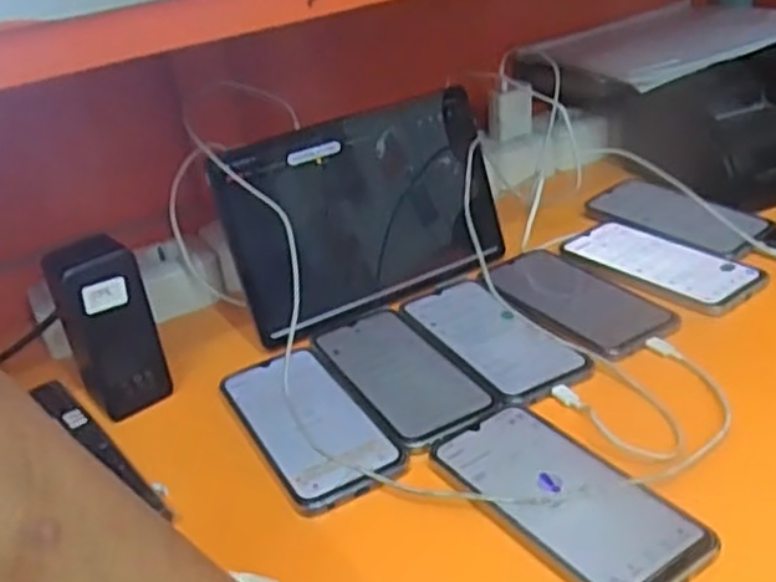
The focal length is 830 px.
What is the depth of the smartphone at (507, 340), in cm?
65.3
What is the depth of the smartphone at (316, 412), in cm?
58.7
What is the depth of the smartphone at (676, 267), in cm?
72.3
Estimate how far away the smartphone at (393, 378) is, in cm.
63.0
